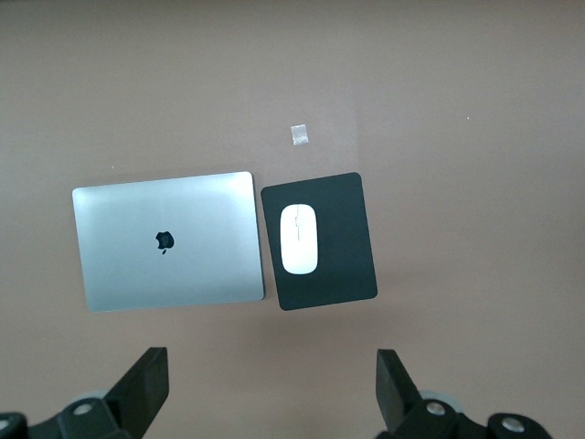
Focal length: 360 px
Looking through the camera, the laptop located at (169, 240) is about 57.8 cm away.
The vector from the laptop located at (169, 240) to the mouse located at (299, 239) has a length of 21.2 cm.
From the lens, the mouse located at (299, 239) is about 56.7 cm away.
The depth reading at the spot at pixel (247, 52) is 55.6 cm.
